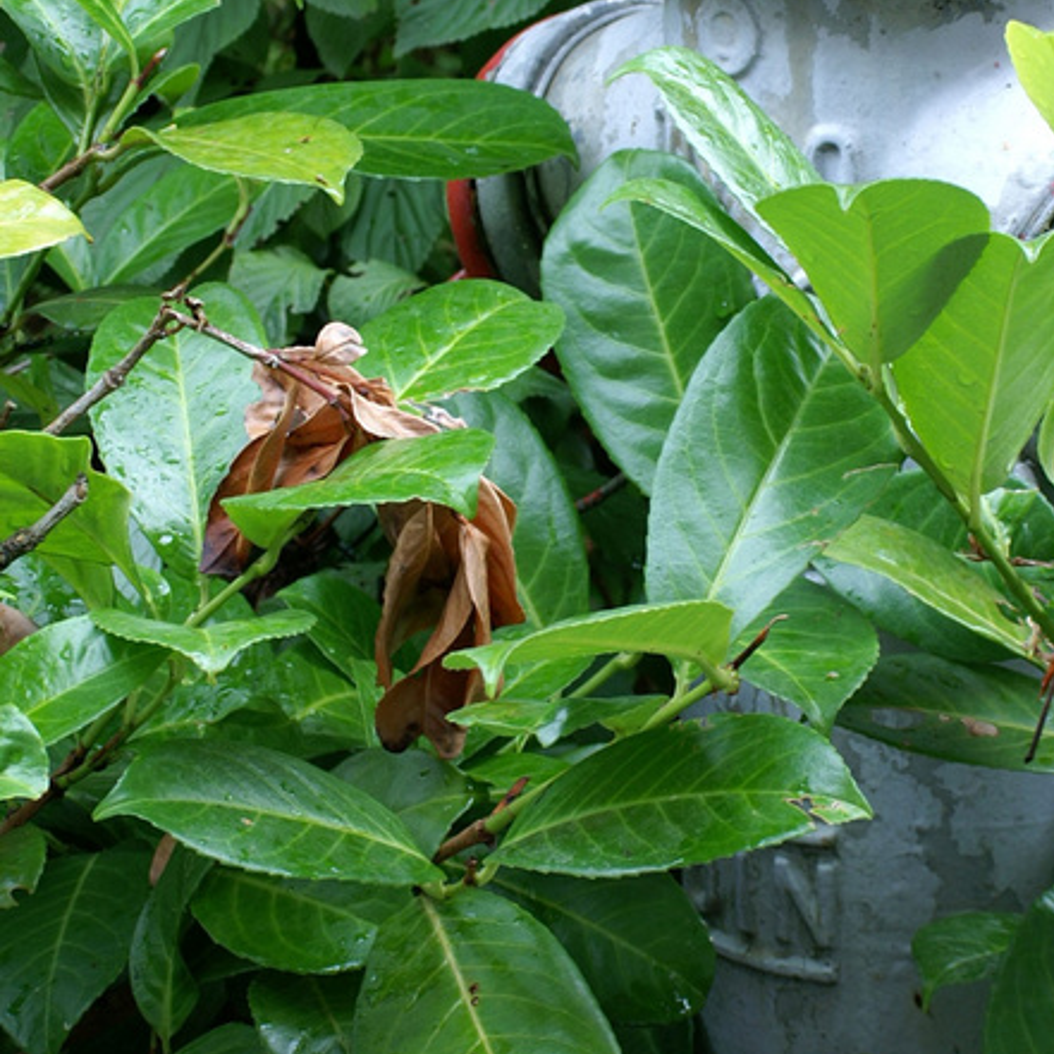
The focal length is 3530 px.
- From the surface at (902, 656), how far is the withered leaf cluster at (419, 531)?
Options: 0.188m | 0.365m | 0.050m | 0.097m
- 0.188m
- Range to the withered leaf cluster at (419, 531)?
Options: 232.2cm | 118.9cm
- 118.9cm
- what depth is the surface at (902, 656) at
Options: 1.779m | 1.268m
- 1.268m
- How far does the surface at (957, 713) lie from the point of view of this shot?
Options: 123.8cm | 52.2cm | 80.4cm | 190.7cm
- 123.8cm
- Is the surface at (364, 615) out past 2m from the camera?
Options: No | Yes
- No
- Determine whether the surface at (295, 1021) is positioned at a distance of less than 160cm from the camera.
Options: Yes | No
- Yes
